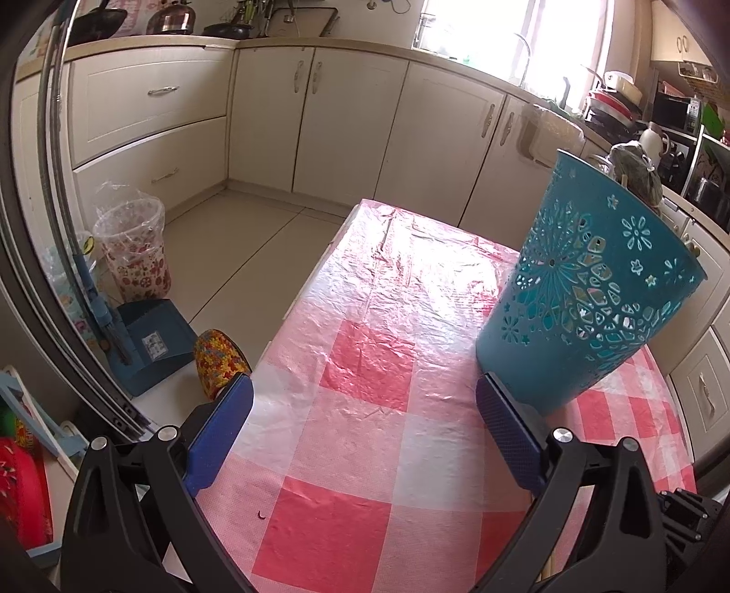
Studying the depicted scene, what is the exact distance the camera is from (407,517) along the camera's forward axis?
0.355 feet

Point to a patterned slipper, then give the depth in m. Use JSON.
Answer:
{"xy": [219, 360], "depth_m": 0.483}

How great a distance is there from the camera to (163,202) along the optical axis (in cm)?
85.3

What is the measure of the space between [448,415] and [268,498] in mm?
116

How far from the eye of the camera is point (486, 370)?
0.190 m

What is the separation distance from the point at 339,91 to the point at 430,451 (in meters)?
1.141

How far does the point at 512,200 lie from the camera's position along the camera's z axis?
0.966 m

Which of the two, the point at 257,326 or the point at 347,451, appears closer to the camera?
the point at 347,451

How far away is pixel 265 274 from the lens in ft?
2.866

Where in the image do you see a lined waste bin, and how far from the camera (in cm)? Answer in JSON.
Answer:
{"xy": [132, 246], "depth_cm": 51.1}

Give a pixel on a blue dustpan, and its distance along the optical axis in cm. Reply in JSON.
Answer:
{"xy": [151, 346], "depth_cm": 55.4}

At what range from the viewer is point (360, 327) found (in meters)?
0.197

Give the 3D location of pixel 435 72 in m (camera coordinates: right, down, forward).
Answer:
(0.261, -0.800, 0.745)

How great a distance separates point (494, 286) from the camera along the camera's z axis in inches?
11.11

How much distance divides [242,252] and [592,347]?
1003mm

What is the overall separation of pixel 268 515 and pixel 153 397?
0.596 m

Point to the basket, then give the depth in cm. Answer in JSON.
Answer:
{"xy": [588, 292], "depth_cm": 10.9}

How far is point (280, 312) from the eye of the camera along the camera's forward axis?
775 mm

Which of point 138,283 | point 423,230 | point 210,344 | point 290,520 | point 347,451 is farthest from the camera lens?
point 138,283

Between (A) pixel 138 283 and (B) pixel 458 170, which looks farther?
(B) pixel 458 170

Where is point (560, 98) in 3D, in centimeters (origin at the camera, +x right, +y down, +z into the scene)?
(105.5, -105.5, 93.0)
